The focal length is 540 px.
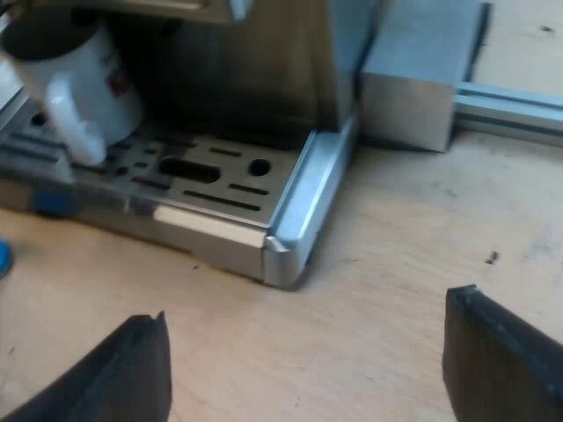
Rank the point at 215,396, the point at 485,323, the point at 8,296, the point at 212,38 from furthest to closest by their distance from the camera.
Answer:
1. the point at 8,296
2. the point at 212,38
3. the point at 215,396
4. the point at 485,323

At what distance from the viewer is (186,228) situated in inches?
16.15

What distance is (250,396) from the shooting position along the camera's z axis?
14.98 inches

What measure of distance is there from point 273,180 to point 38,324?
221 mm

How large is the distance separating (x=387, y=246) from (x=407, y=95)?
0.420 ft

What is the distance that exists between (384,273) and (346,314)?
4.7 centimetres

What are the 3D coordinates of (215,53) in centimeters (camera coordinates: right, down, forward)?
(-5.9, -13.2, 42.6)

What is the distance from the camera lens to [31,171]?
460 millimetres

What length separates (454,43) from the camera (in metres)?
0.461

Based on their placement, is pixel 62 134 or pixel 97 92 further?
pixel 97 92

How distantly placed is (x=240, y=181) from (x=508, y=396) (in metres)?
0.351

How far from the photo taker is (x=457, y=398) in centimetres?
10.6

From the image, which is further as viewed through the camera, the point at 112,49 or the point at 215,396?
the point at 112,49

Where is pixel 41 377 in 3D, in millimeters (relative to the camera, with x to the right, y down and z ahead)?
(-185, 118, 406)

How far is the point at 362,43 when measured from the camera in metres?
0.467

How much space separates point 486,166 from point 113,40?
0.332 meters

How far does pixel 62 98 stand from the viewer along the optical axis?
1.251 feet

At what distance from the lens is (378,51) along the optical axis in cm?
46.5

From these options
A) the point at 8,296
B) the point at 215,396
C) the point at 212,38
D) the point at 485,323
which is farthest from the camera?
the point at 8,296

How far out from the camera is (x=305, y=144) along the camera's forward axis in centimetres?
44.1

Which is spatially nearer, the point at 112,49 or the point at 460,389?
the point at 460,389

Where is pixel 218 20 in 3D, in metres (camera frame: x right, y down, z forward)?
(-0.034, -0.096, 0.261)

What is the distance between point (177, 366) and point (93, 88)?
22.1 centimetres
